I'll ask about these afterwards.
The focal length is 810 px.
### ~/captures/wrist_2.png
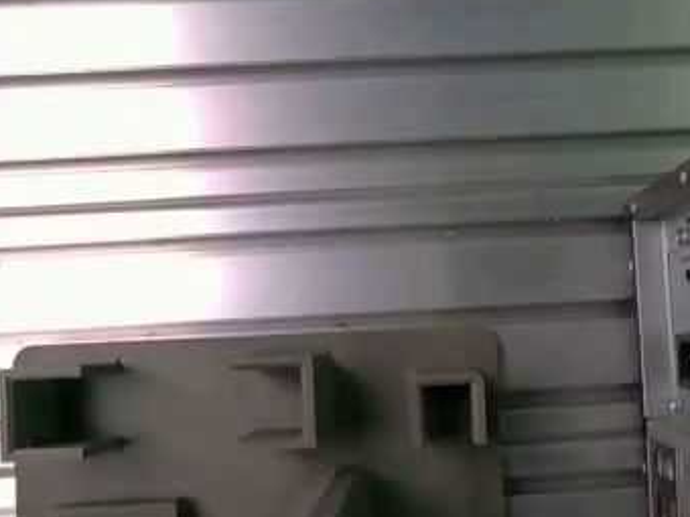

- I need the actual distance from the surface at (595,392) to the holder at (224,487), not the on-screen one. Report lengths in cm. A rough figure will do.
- The distance from the surface at (595,392) to the holder at (224,487) is 17 centimeters.
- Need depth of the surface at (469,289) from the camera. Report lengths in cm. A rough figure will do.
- The distance between the lens and the surface at (469,289) is 37 centimeters.
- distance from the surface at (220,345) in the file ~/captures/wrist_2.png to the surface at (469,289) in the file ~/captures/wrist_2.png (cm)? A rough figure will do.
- The estimated distance from the surface at (469,289) in the file ~/captures/wrist_2.png to the surface at (220,345) in the file ~/captures/wrist_2.png is 12 centimeters.
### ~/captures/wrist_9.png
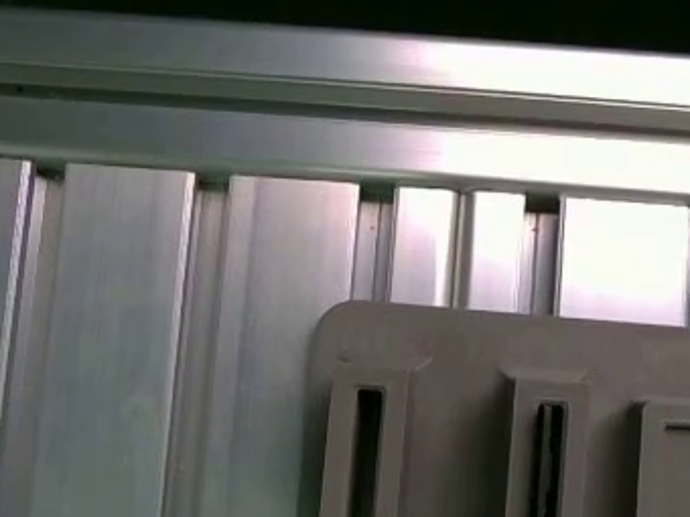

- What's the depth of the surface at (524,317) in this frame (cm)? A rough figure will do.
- The surface at (524,317) lies at roughly 18 centimeters from the camera.
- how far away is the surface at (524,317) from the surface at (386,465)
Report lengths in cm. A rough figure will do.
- Going straight from the surface at (386,465) to the surface at (524,317) covers 5 centimeters.
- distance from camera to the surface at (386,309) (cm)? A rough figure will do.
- The surface at (386,309) appears at a camera distance of 18 centimeters.
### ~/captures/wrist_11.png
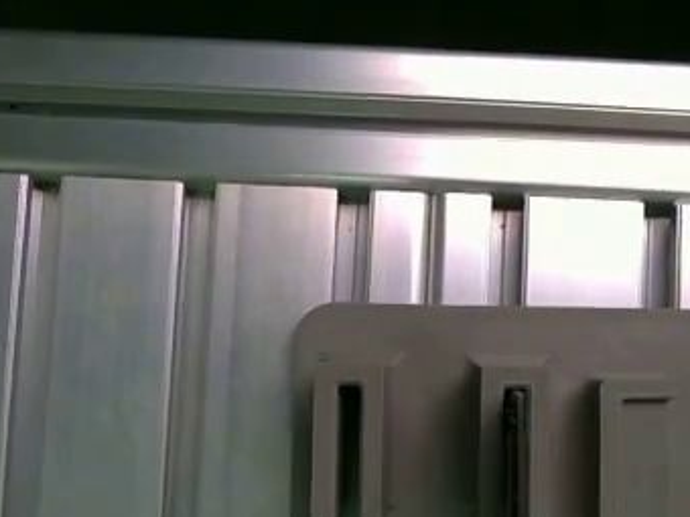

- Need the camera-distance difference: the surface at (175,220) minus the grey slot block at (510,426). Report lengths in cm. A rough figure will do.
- The additional distance from the camera to the surface at (175,220), beyond the grey slot block at (510,426), is 4 centimeters.
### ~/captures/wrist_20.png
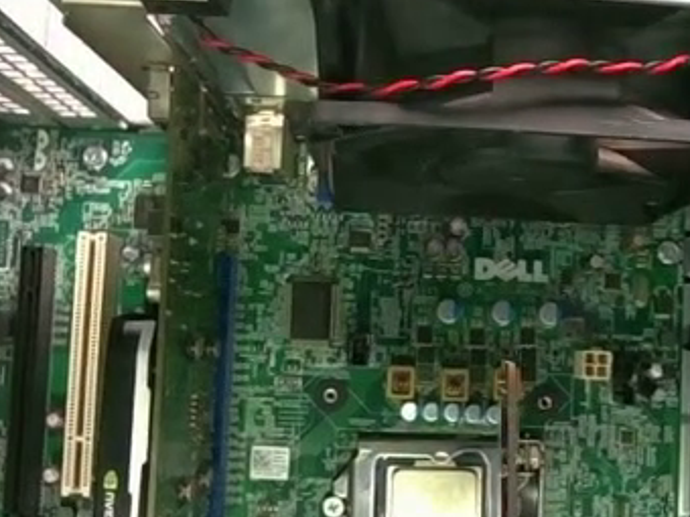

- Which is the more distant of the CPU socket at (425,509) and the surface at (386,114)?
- Measured from the camera, the farther of the CPU socket at (425,509) and the surface at (386,114) is the CPU socket at (425,509).
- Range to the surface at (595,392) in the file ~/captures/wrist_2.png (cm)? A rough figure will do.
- Along the camera's viewing axis, the surface at (595,392) in the file ~/captures/wrist_2.png is 36 centimeters out.
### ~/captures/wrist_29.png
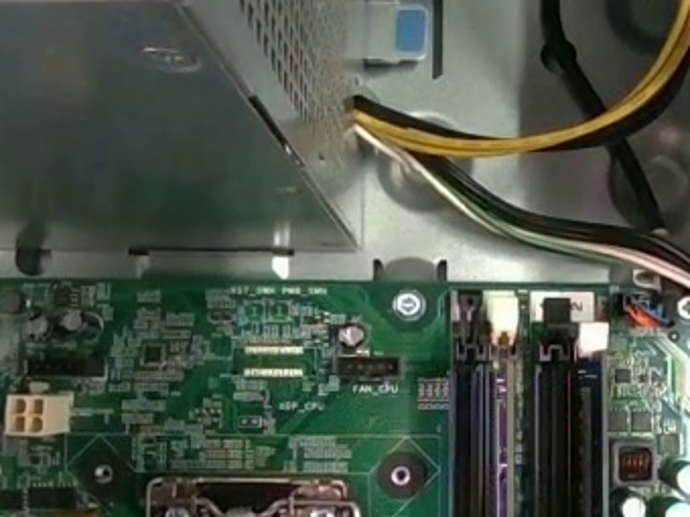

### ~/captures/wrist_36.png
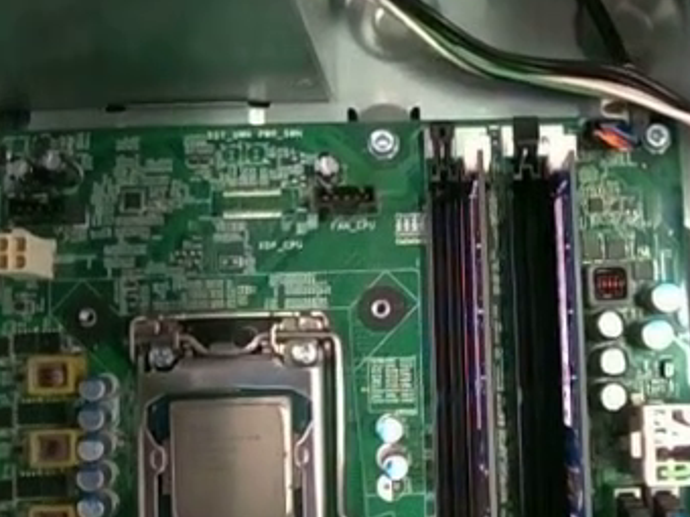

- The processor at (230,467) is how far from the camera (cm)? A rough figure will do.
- The z-distance from the camera to the processor at (230,467) is 20 centimeters.
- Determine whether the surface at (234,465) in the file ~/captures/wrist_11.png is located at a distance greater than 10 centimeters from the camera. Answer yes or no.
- Yes
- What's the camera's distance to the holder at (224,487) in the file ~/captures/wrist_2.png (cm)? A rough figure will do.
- The depth of the holder at (224,487) in the file ~/captures/wrist_2.png is 36 centimeters.
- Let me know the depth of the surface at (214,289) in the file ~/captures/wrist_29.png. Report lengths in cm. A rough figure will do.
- The depth of the surface at (214,289) in the file ~/captures/wrist_29.png is 22 centimeters.
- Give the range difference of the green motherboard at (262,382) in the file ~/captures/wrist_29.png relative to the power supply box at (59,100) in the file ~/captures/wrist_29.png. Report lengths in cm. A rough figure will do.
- The additional distance from the camera to the green motherboard at (262,382) in the file ~/captures/wrist_29.png, beyond the power supply box at (59,100) in the file ~/captures/wrist_29.png, is 11 centimeters.
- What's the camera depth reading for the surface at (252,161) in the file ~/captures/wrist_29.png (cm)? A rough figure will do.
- From where the picture was taken, the surface at (252,161) in the file ~/captures/wrist_29.png is about 13 centimeters away.
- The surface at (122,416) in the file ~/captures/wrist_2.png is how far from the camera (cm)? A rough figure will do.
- The surface at (122,416) in the file ~/captures/wrist_2.png lies at roughly 37 centimeters from the camera.
